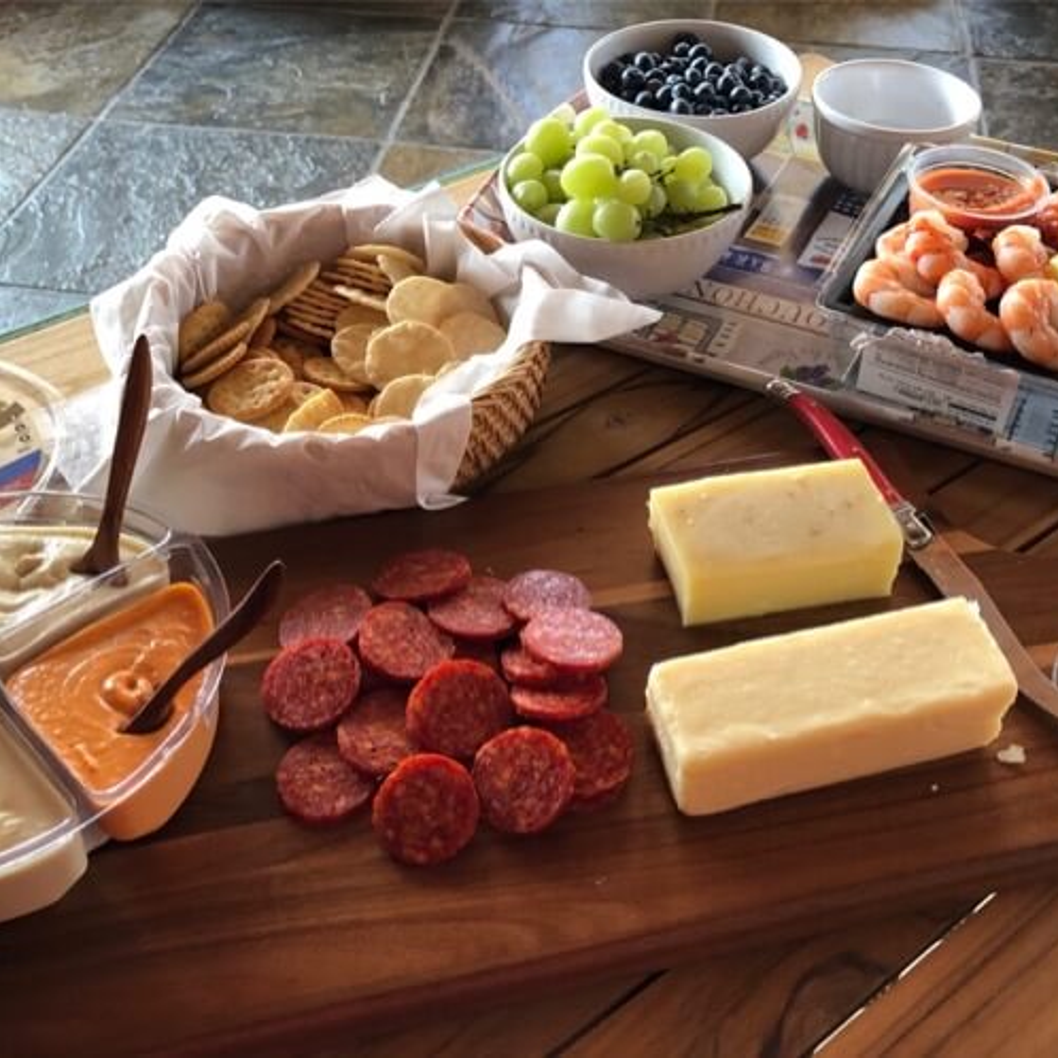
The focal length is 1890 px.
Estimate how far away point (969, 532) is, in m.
0.826
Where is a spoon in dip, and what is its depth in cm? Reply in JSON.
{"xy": [122, 466], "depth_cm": 72.5}
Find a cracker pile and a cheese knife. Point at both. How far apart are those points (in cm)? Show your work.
Cracker pile: at (336, 343), depth ≈ 86.1 cm
Cheese knife: at (944, 561), depth ≈ 78.5 cm
Offset in the image plane ≈ 28.0 cm
Depth offset = 86.1 - 78.5 = 7.6 cm
Straight-line distance = √(offset in the image plane² + depth offset²) = √(28.0² + 7.6²) = 29.0 cm
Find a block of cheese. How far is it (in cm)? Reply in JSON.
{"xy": [829, 706], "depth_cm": 69.7}
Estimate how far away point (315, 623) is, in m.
0.762
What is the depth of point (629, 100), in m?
0.997
